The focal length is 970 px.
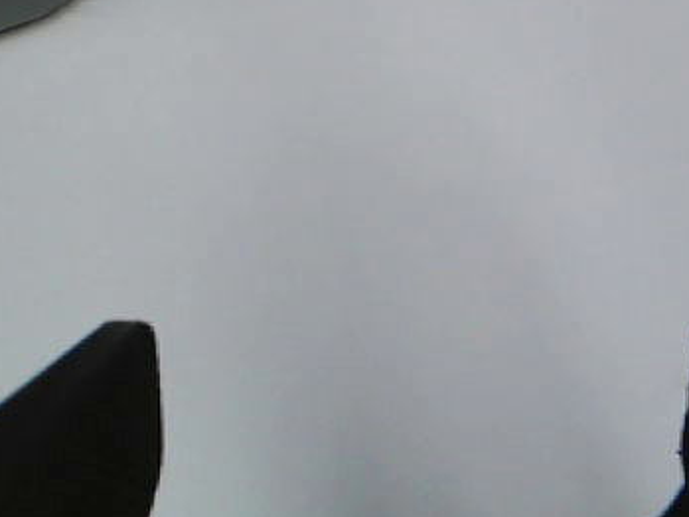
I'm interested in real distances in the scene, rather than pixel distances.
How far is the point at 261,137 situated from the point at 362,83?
0.048 m

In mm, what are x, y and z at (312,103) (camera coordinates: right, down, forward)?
(-14, -65, 407)

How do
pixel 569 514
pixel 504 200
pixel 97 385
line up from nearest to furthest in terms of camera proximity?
pixel 97 385 → pixel 569 514 → pixel 504 200

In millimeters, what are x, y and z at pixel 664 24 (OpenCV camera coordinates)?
(140, -102, 410)

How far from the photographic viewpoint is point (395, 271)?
375 millimetres

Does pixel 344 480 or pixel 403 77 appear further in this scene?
pixel 403 77

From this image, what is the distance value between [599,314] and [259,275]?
0.423 feet

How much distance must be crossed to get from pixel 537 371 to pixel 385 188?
93 mm

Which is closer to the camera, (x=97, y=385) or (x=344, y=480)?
(x=97, y=385)

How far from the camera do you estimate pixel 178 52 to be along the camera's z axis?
422 millimetres

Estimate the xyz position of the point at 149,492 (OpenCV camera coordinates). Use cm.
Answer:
(-2.3, 2.7, 12.2)

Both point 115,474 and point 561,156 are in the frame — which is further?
point 561,156

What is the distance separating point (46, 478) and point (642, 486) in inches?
11.14

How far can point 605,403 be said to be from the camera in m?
0.350

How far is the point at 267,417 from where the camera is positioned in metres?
0.358

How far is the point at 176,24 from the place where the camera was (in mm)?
427

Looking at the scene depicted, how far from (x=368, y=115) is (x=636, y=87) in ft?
0.376

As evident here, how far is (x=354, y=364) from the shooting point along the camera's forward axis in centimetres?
36.3

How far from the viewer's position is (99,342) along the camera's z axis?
0.373ft

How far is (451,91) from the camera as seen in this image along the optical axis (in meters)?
0.405

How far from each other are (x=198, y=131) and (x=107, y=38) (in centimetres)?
6.4

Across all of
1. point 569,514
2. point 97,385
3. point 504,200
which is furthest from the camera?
point 504,200

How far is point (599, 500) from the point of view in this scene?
33.8 centimetres
